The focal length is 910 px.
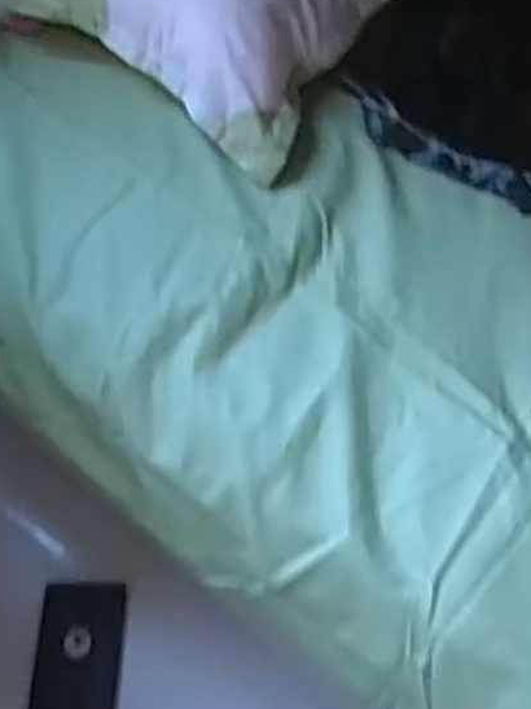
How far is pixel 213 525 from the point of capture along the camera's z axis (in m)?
0.944

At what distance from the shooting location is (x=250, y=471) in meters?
0.905

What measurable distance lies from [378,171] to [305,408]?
0.943ft

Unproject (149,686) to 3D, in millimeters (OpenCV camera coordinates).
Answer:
(-157, 451, 1224)

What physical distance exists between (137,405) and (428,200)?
1.262 feet

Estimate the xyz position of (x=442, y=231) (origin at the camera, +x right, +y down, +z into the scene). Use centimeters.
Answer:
(19.1, -13.2, 98.3)

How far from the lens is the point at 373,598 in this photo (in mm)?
864

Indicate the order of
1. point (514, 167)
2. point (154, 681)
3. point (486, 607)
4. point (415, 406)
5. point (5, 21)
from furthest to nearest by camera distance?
1. point (154, 681)
2. point (5, 21)
3. point (514, 167)
4. point (415, 406)
5. point (486, 607)

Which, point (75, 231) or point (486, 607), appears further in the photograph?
point (75, 231)

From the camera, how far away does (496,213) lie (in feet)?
3.237

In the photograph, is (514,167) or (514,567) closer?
(514,567)

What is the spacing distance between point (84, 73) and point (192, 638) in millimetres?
753

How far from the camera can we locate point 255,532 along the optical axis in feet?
2.974

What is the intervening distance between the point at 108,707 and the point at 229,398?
525mm

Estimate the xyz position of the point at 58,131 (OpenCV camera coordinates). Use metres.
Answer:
(-0.229, -0.247, 1.022)

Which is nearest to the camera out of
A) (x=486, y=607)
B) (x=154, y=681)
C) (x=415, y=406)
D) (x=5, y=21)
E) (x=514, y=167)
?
(x=486, y=607)

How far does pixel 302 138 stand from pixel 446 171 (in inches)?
6.50

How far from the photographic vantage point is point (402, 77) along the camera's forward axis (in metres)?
1.075

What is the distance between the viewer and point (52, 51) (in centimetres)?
108.3

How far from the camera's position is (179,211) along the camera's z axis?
990mm

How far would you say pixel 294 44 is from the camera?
1.019 meters

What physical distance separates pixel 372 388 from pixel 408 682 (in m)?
0.288
